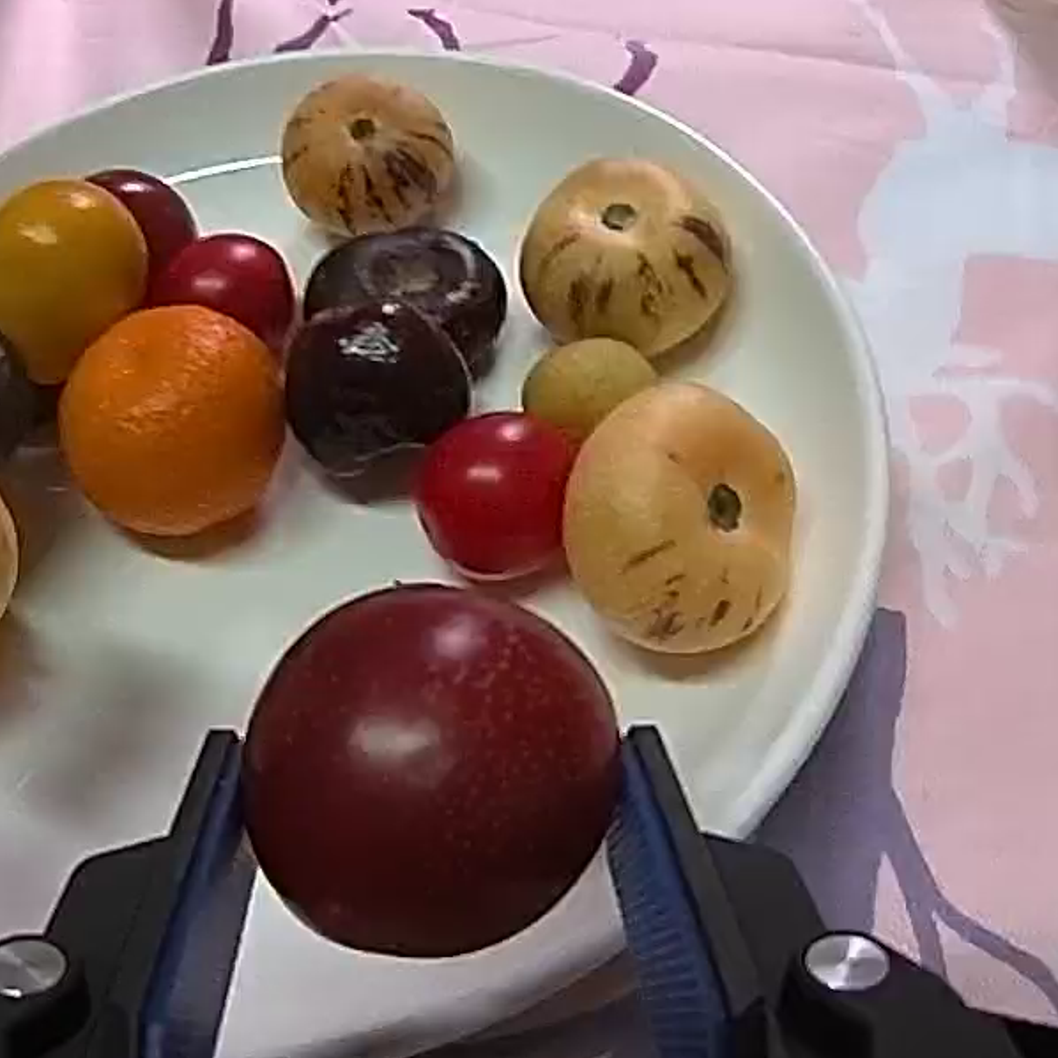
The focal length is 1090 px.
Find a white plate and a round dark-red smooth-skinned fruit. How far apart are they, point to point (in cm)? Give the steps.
White plate: pixel (133, 651), depth ≈ 20.9 cm
Round dark-red smooth-skinned fruit: pixel (429, 747), depth ≈ 10.0 cm
Gap across the image ≈ 6.0 cm
Depth gap = 20.9 - 10.0 = 10.9 cm
Distance = √(gap across the image² + depth gap²) = √(6.0² + 10.9²) = 12.4 cm
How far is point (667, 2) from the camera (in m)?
0.35
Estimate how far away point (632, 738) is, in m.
0.12
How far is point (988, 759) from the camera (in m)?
0.18
